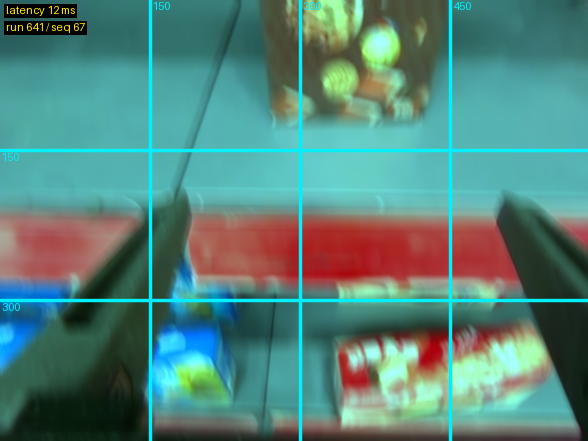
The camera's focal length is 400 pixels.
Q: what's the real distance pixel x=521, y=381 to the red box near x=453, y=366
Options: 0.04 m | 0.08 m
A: 0.08 m
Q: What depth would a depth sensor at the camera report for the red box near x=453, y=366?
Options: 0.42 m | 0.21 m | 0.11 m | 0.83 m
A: 0.42 m
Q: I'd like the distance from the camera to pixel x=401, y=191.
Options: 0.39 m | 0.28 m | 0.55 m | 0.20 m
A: 0.20 m
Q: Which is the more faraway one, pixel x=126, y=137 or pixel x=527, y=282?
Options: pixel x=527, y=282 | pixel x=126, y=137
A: pixel x=126, y=137
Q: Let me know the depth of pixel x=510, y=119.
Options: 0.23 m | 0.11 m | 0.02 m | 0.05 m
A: 0.23 m
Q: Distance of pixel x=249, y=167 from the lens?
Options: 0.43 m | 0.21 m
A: 0.21 m
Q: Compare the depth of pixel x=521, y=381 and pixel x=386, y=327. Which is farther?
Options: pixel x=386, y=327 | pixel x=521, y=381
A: pixel x=386, y=327
